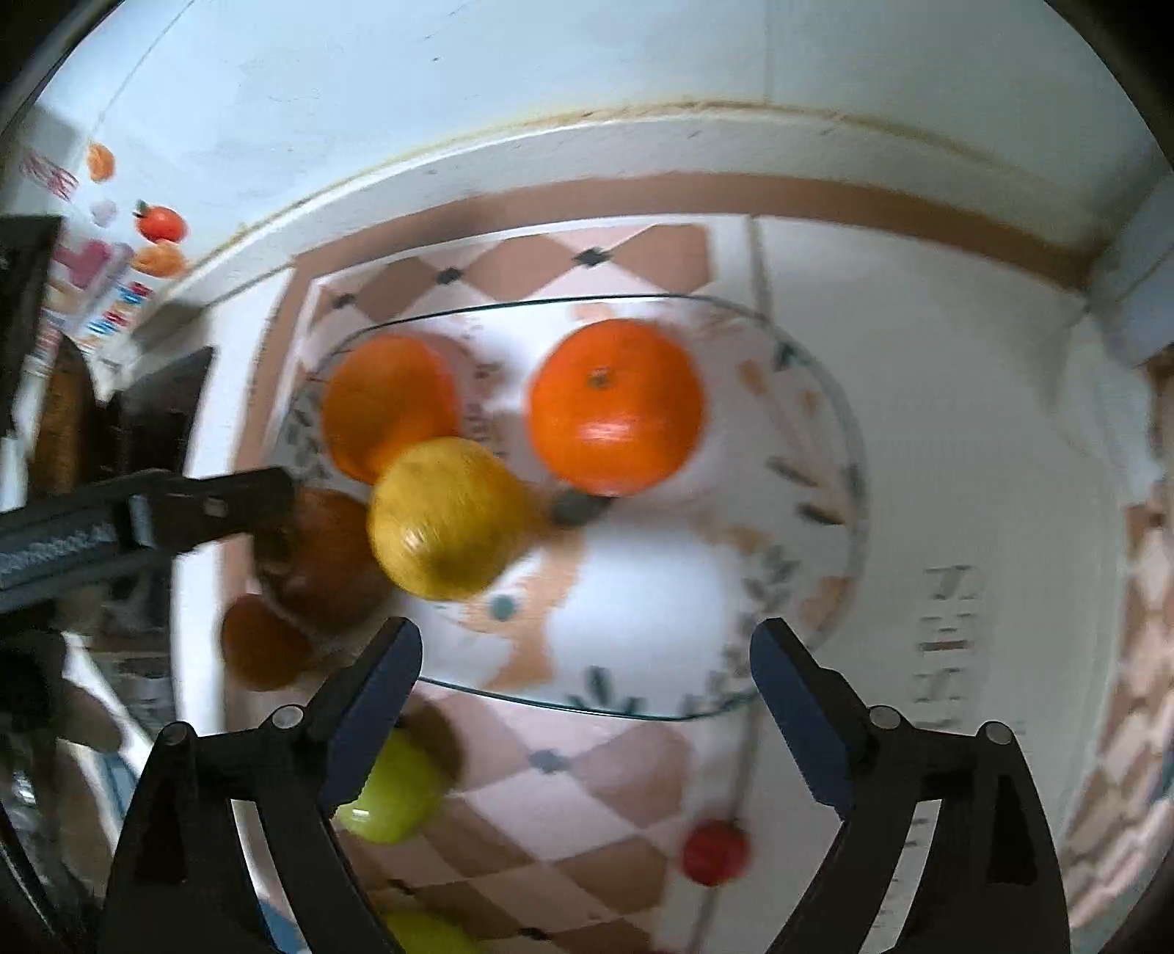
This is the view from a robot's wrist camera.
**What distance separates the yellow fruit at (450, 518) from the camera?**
5.2 inches

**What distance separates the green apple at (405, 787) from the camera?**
5.8 inches

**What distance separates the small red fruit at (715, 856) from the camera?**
5.1 inches

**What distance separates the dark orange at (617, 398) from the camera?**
5.3 inches

